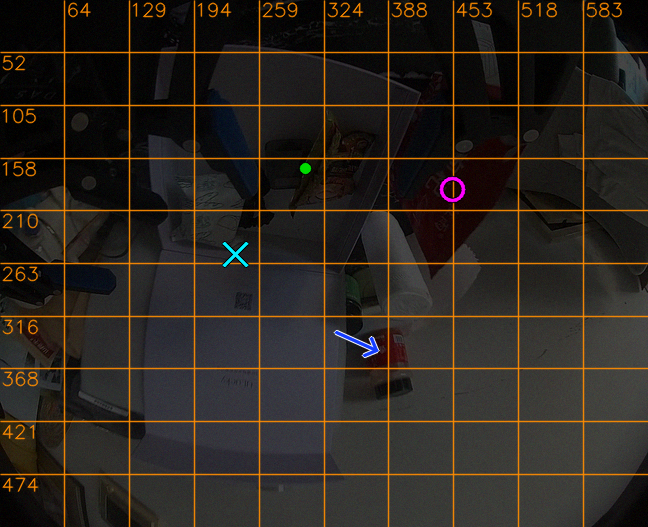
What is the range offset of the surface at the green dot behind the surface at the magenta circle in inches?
2.2
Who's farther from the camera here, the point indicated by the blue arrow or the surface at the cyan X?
point indicated by the blue arrow
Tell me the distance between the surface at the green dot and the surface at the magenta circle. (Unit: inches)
4.9
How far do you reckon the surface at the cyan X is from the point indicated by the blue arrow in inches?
9.9
